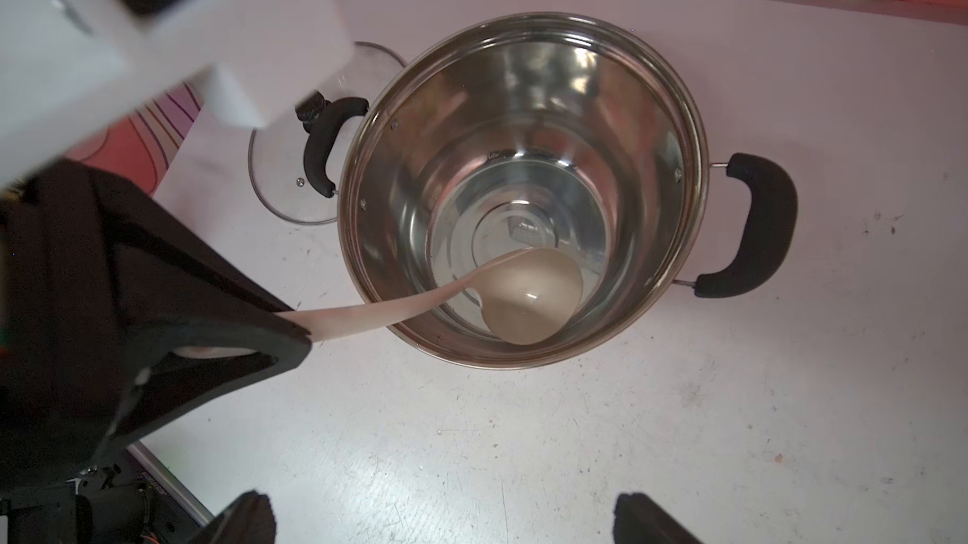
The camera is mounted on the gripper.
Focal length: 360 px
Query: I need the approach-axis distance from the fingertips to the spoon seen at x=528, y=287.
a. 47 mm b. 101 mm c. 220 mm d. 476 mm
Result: c. 220 mm
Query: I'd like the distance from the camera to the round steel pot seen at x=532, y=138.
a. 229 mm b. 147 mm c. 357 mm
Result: c. 357 mm
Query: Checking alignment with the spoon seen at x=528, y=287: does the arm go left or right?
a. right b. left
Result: a. right
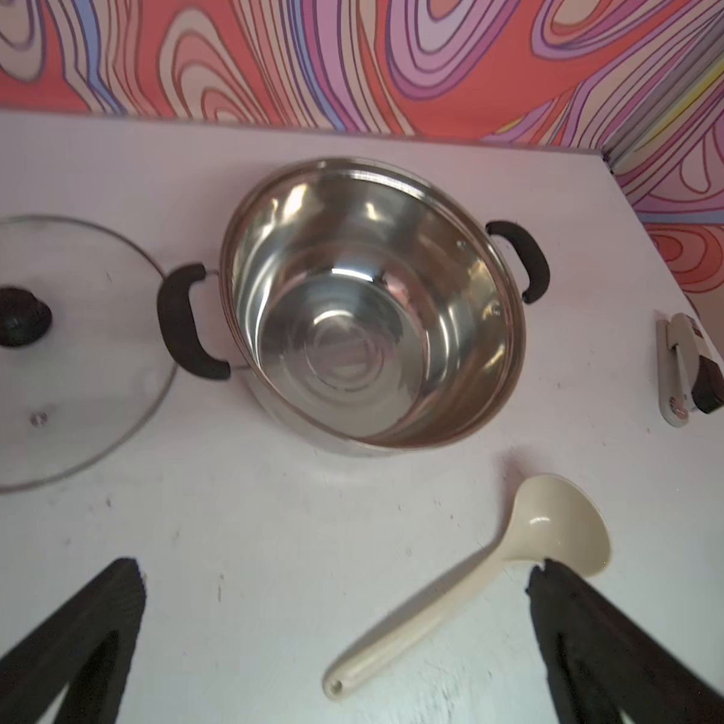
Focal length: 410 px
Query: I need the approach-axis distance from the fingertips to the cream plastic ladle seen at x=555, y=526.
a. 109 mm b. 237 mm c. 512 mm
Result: b. 237 mm
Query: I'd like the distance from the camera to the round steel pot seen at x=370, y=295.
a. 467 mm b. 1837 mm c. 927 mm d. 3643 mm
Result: a. 467 mm
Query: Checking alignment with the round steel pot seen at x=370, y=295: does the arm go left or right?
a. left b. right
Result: b. right
